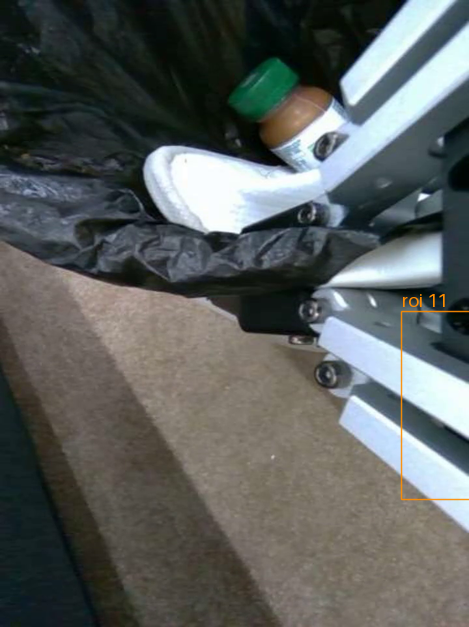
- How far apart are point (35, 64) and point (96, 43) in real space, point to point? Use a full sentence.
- Taking depth into account, point (35, 64) and point (96, 43) are 2.8 centimetres apart.
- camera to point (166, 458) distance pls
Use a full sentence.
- Point (166, 458) appears at a camera distance of 42.1 centimetres.
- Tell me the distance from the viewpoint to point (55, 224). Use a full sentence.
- The distance from the camera to point (55, 224) comes out to 12.1 centimetres.
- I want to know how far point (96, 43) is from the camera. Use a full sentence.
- The distance from the camera to point (96, 43) comes out to 15.7 centimetres.
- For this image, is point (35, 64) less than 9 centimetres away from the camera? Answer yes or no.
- No
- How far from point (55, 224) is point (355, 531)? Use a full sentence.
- The 3D distance between point (355, 531) and point (55, 224) comes to 36.6 centimetres.
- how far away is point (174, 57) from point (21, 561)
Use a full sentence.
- Point (21, 561) and point (174, 57) are 31.9 centimetres apart.
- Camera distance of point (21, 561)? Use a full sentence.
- The range from the camera to point (21, 561) is 20.7 centimetres.
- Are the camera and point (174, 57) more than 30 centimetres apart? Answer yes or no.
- No
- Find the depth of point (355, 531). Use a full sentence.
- The depth of point (355, 531) is 33.1 centimetres.
